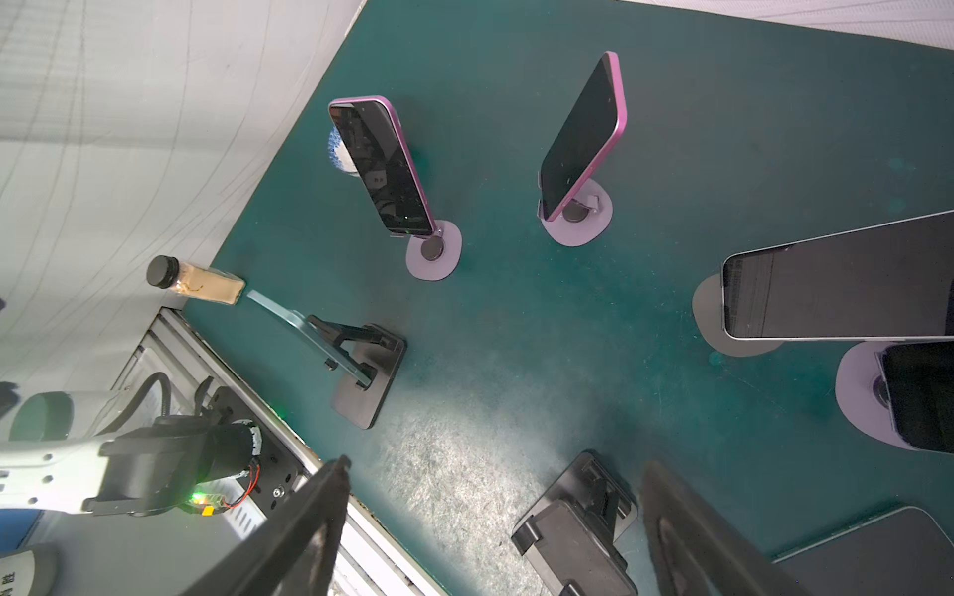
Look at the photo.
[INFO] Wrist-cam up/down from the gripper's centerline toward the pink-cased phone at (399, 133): up
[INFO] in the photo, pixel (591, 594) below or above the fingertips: below
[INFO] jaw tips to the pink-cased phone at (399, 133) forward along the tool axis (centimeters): 28.4
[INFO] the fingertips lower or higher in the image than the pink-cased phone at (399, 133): lower
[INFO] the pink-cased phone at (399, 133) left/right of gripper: left
